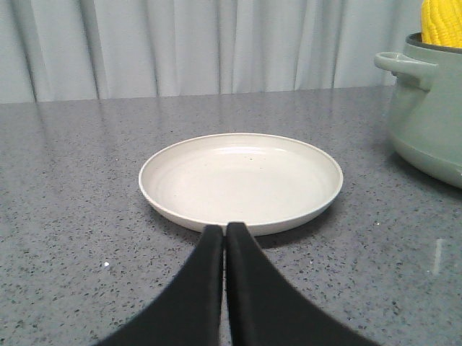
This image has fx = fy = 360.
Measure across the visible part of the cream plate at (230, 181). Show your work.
True span: about 18.7 cm
Edges: (138, 175), (339, 190)
Span in pixels = sqrt((339 - 138)^2 + (190 - 175)^2) = 202 px
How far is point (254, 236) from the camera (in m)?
0.285
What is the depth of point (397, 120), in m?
0.388
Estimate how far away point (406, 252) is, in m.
0.279
